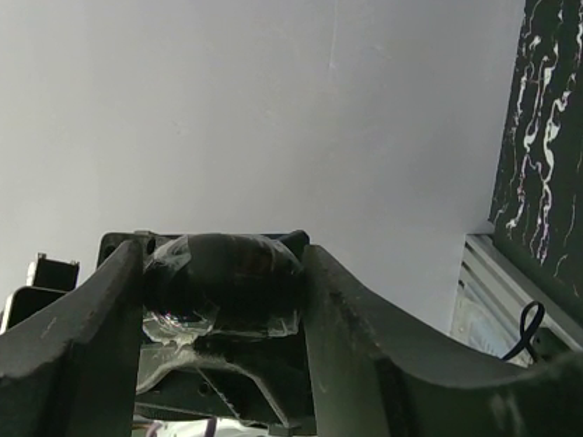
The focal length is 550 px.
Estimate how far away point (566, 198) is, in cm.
54.7
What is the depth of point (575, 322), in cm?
52.9
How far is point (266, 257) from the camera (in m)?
0.13
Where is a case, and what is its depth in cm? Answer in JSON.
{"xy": [224, 265], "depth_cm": 12.8}
